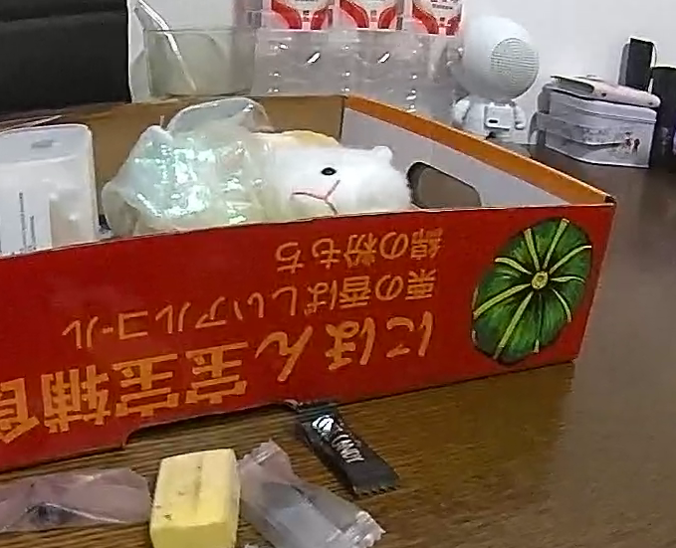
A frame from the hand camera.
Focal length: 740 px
Question: Is point [605, 222] nearer than 700 millimetres to the camera or not? Write 1 for yes and 0 for no.
Answer: 1

Question: From where this photo was taken, how far away is point [627, 211]? Roughly is fine. Say it as you would aloud.
Answer: five hundred seventy-four millimetres

Question: At what distance from the camera does point [650, 150] appear? Roughly is fine. Say it as you would aloud.
Answer: seven hundred sixty-eight millimetres

Question: Looking at this photo, what's the depth of point [141, 537]? Roughly is fine. Say it as you would aloud.
Answer: one hundred ninety millimetres

Question: What's the depth to point [455, 353]? Roughly is fine. Say it as you would aloud.
Answer: two hundred seventy-six millimetres

Question: How far does point [520, 131] lie from the point of view of this shot? Roughly is fine. Say it as you would aloud.
Answer: seven hundred ninety-three millimetres

